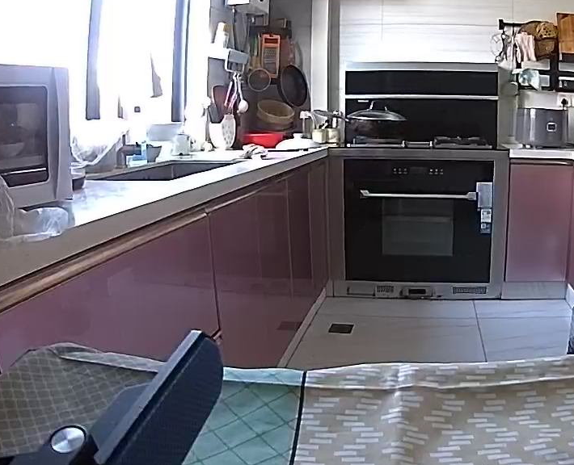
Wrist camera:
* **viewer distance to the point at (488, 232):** 2323 millimeters
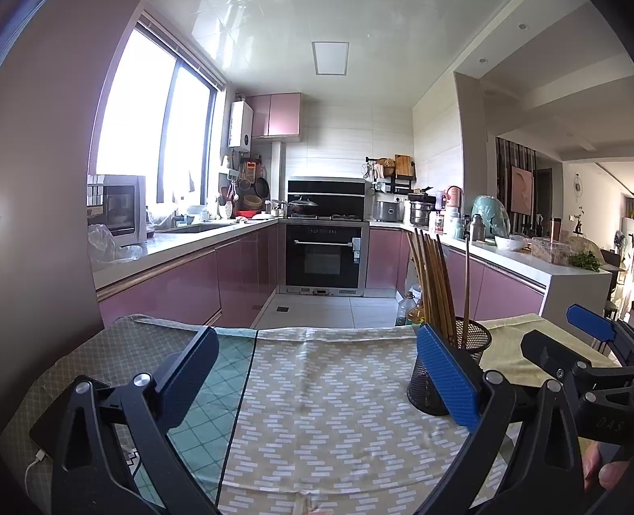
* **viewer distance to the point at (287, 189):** 2775 millimeters
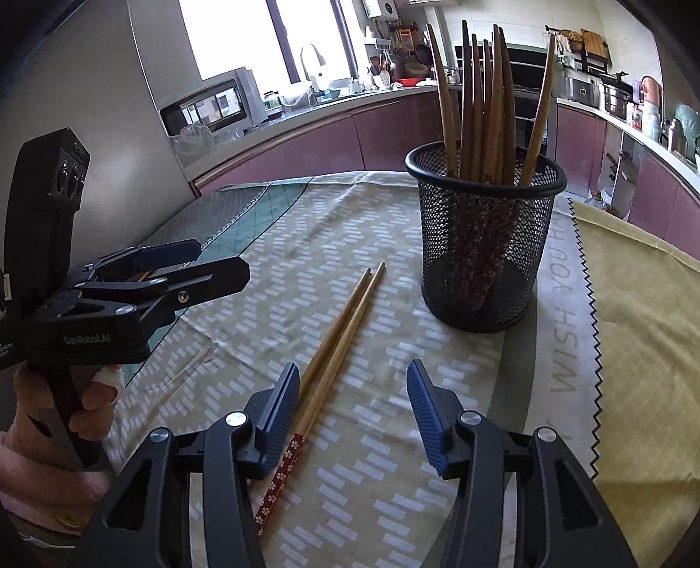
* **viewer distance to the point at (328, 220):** 284 millimeters
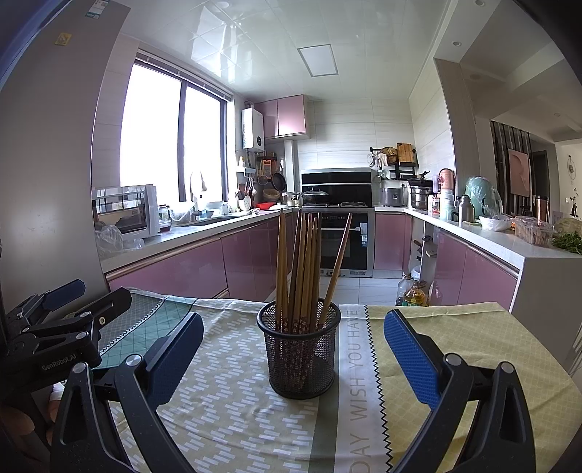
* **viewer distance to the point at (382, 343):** 296 millimeters
